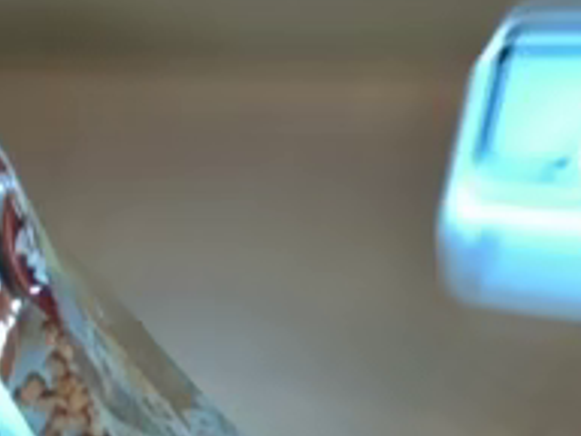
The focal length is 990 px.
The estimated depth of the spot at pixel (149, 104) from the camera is 726 mm.
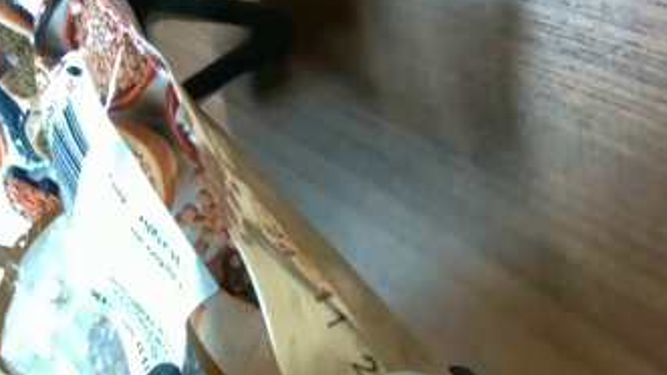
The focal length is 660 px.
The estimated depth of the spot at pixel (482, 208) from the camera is 199 mm.
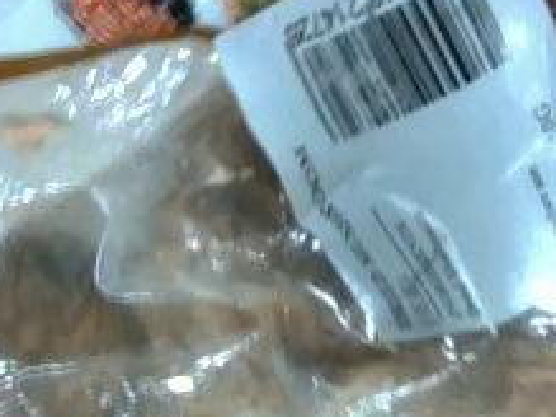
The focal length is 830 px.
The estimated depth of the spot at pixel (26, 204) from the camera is 124 mm.
